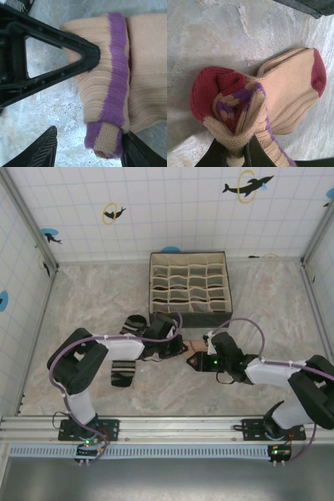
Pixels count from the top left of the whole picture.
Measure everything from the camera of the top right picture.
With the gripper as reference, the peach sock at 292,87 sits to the right.
